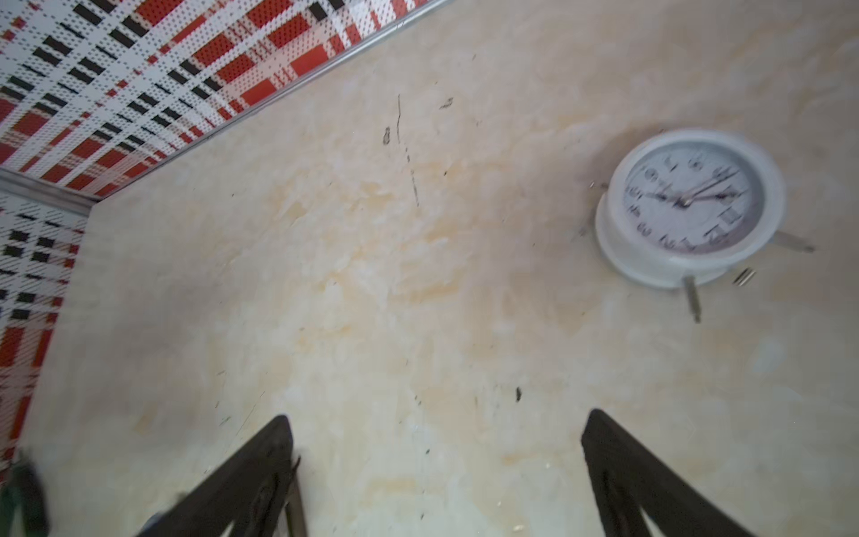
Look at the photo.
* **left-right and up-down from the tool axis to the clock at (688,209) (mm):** 150 right and 34 up
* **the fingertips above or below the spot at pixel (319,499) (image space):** above
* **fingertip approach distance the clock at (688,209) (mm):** 107
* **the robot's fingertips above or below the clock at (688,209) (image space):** below
